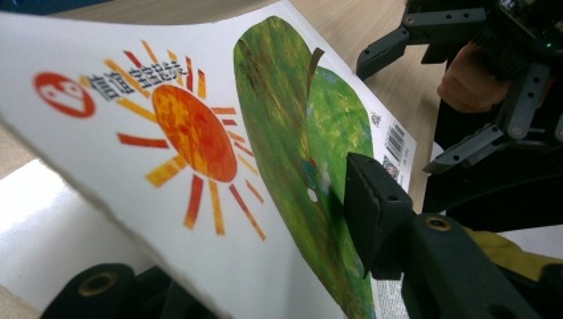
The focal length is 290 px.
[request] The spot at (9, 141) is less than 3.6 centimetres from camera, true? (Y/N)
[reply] N
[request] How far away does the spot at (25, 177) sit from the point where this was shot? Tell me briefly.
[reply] From the viewpoint of this photo, the spot at (25, 177) is 8.5 centimetres away.
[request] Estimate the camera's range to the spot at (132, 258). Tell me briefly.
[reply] From the viewpoint of this photo, the spot at (132, 258) is 9.0 centimetres away.
